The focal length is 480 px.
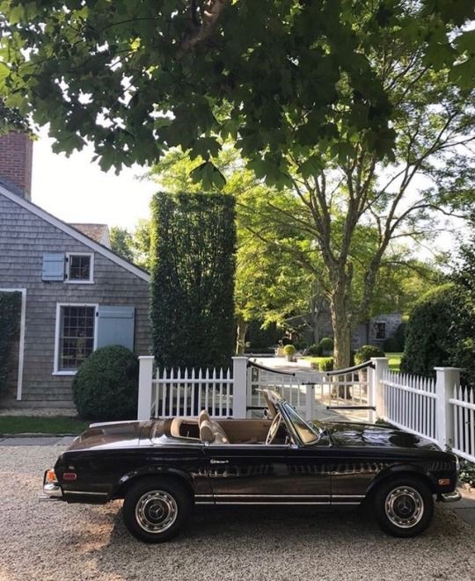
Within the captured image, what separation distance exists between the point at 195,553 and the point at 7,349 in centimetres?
898

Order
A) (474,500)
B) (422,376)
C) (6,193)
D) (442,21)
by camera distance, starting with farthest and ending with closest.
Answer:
(6,193)
(422,376)
(474,500)
(442,21)

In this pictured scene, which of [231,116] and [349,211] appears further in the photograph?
[349,211]

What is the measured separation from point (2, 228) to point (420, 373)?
33.2ft

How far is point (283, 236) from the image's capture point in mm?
15156

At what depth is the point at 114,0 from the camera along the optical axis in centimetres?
388

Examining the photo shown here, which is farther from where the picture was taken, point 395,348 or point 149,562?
point 395,348

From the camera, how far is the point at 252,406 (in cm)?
847

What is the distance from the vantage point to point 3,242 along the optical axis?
469 inches

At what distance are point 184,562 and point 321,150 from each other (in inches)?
154

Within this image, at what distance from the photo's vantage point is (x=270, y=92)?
3848mm

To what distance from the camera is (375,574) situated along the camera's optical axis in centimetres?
363

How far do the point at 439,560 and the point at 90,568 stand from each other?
2.77 m

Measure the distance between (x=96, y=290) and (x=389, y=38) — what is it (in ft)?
27.7

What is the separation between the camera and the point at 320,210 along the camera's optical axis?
14.6 m

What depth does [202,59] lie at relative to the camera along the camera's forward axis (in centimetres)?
409

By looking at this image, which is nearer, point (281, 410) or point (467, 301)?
point (281, 410)

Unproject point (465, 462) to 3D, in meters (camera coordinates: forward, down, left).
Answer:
(6.01, 2.15, -2.84)

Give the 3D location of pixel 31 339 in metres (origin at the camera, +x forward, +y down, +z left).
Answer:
(11.75, 1.20, 5.02)

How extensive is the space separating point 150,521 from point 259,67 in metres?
3.88

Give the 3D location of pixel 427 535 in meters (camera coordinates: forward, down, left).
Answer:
(4.33, 2.20, -1.71)

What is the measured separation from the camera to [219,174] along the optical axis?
4555mm

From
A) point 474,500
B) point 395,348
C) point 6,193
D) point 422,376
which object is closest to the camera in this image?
point 474,500
